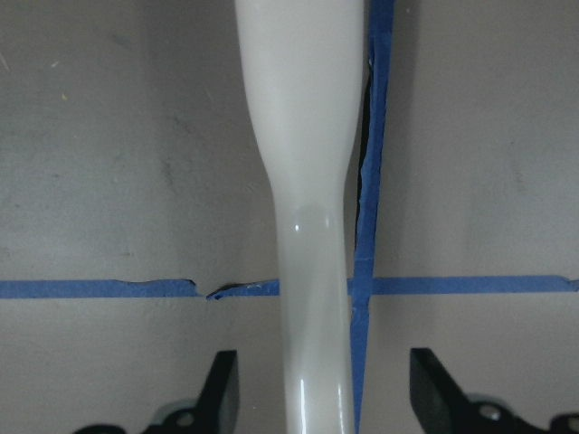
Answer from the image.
Operator: What is the lateral distance, with direction, from the gripper tips to the glossy cream brush handle at <300, 44>?
Robot: Left 0.9 centimeters.
